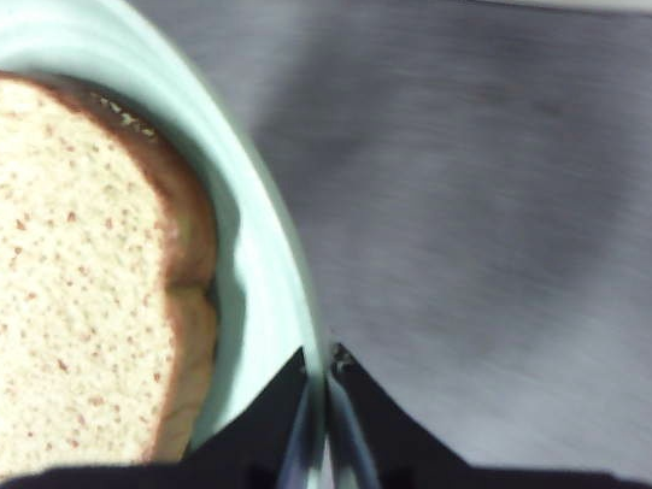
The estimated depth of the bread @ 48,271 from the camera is 16.8 centimeters.
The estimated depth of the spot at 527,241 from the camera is 24.0 centimeters.
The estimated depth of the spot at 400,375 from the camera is 25.8 centimeters.
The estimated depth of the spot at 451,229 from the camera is 25.5 centimeters.
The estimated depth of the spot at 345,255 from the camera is 27.7 centimeters.
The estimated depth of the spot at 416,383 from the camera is 25.5 centimeters.
